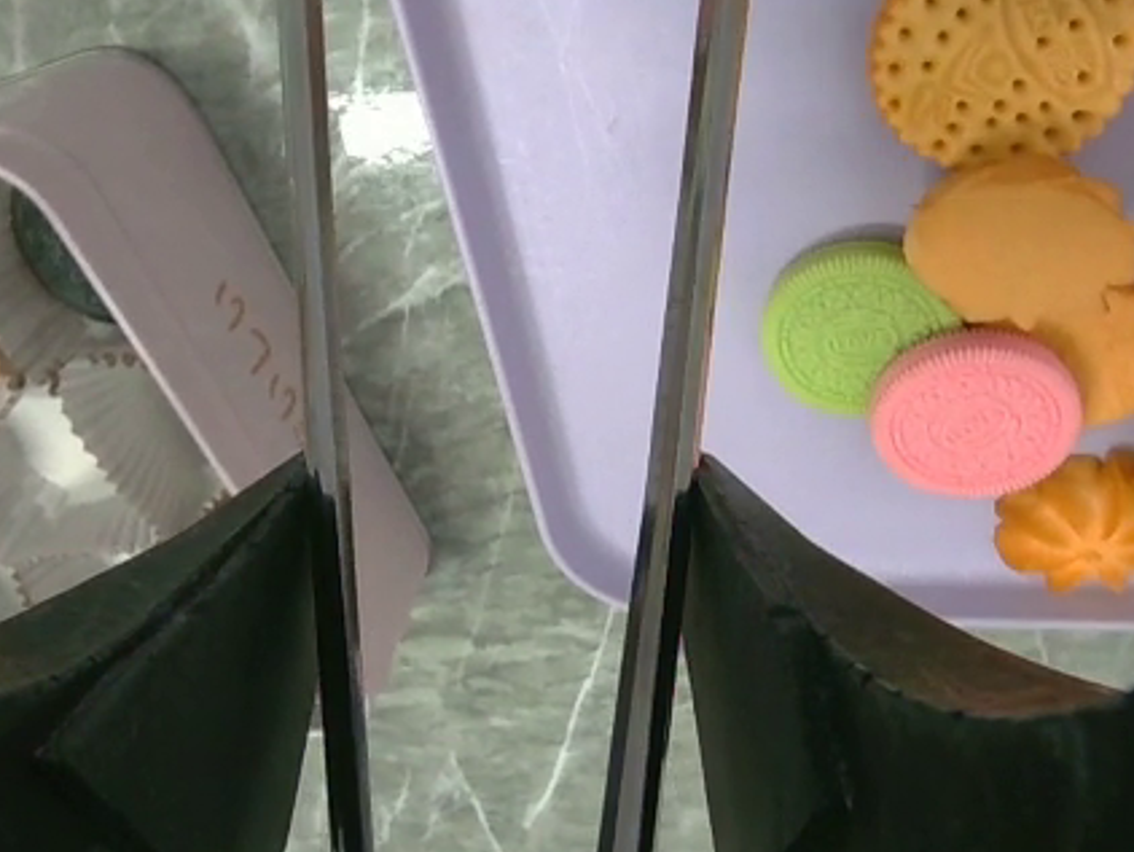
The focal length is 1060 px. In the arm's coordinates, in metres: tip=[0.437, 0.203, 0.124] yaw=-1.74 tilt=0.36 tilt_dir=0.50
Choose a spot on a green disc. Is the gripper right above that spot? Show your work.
Green disc: pixel (847, 310)
Where the gripper would land: (628, 170)
Offset right in the image ≈ 0.050 m
Offset up in the image ≈ -0.025 m
Image right, in the arm's axes = (cos(yaw), sin(yaw)) = (cos(-1.74), sin(-1.74)) = (-0.168, -0.986)
Image up, in the arm's axes = (-sin(yaw), cos(yaw)) = (0.986, -0.168)
Move = offset right · image right + offset up · image up = 0.050 · (-0.168, -0.986) + (-0.025) · (0.986, -0.168) = (-0.033, -0.045) m
Goal = tip + move = (0.437, 0.203) + (-0.033, -0.045) = (0.404, 0.158) m
Length of the move = √((-0.033)² + (-0.045)²) = 0.056 m
Lined up (within 0.02 m)? 0.056 ≥ 0.02, so no
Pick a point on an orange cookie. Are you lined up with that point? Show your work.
Orange cookie: pixel (1014, 28)
Where the gripper would land: (628, 170)
Offset right in the image ≈ 0.070 m
Offset up in the image ≈ 0.040 m
Image right, in the arm's axes = (cos(yaw), sin(yaw)) = (cos(-1.74), sin(-1.74)) = (-0.168, -0.986)
Image up, in the arm's axes = (-sin(yaw), cos(yaw)) = (0.986, -0.168)
Move = offset right · image right + offset up · image up = 0.070 · (-0.168, -0.986) + 0.040 · (0.986, -0.168) = (0.028, -0.076) m
Goal = tip + move = (0.437, 0.203) + (0.028, -0.076) = (0.465, 0.127) m
Length of the move = √(0.028² + (-0.076)²) = 0.081 m
Lined up (within 0.02 m)? 0.081 ≥ 0.02, so no
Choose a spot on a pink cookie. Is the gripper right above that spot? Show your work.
Pink cookie: pixel (979, 409)
Where the gripper would land: (628, 170)
Offset right in the image ≈ 0.081 m
Offset up in the image ≈ -0.042 m
Image right, in the arm's axes = (cos(yaw), sin(yaw)) = (cos(-1.74), sin(-1.74)) = (-0.168, -0.986)
Image up, in the arm's axes = (-sin(yaw), cos(yaw)) = (0.986, -0.168)
Move = offset right · image right + offset up · image up = 0.081 · (-0.168, -0.986) + (-0.042) · (0.986, -0.168) = (-0.055, -0.073) m
Goal = tip + move = (0.437, 0.203) + (-0.055, -0.073) = (0.382, 0.130) m
Length of the move = √((-0.055)² + (-0.073)²) = 0.091 m
Lined up (within 0.02 m)? 0.091 ≥ 0.02, so no
